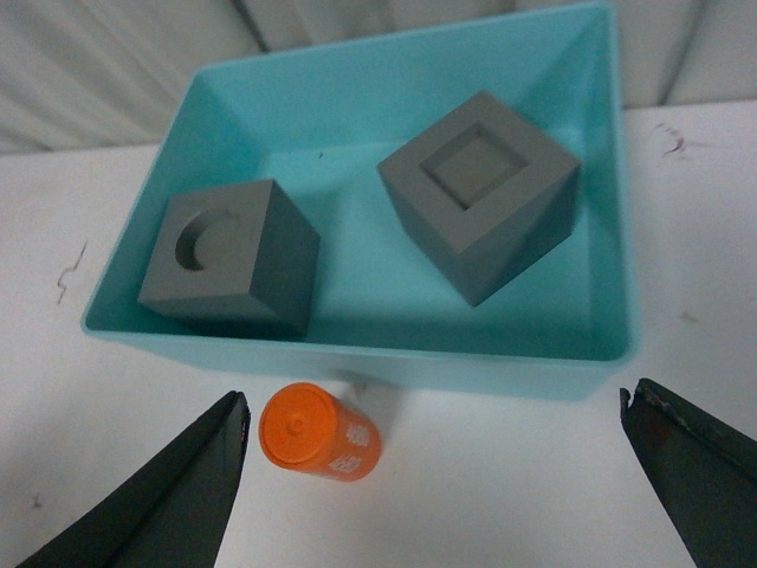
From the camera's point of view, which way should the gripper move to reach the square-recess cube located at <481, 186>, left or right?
right
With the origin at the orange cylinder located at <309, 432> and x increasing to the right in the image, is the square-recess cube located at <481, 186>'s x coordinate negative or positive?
positive
